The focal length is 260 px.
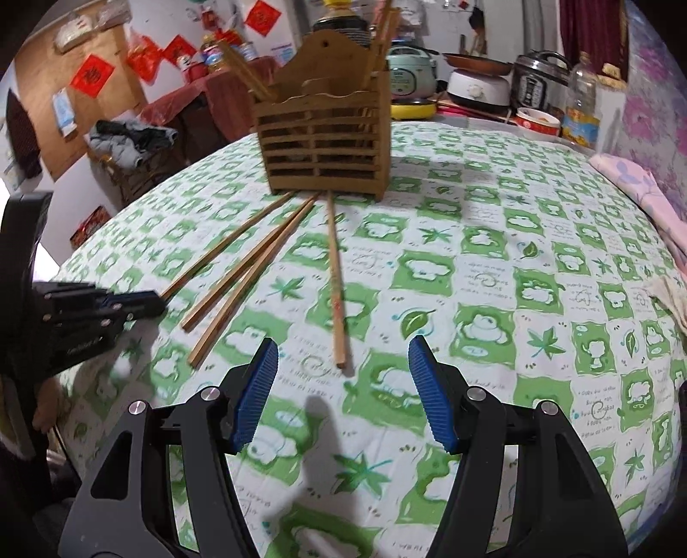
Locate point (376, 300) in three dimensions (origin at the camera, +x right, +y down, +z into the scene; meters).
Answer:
(0.022, 0.017, 0.178)

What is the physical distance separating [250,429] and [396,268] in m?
0.155

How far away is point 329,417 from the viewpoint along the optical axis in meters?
0.123

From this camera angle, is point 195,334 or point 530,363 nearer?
point 530,363

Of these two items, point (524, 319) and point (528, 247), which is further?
point (528, 247)

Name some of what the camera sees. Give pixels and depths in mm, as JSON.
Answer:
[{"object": "holder", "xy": [329, 142], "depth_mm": 250}]

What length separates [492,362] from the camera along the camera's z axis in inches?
5.20

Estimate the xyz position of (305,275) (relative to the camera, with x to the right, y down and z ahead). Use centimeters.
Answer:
(-2.9, 0.0, 20.2)

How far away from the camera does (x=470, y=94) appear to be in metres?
0.625

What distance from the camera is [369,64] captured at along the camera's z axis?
0.209 meters

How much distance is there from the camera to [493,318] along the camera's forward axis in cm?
15.3

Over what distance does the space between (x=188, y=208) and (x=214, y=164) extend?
0.209 metres

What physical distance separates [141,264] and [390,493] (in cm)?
31.6

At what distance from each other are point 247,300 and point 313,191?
0.166m

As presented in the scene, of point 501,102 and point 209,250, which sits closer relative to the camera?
point 209,250

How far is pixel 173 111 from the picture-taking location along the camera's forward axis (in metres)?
1.318

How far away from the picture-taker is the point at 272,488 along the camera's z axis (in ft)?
0.310

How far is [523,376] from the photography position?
121 millimetres
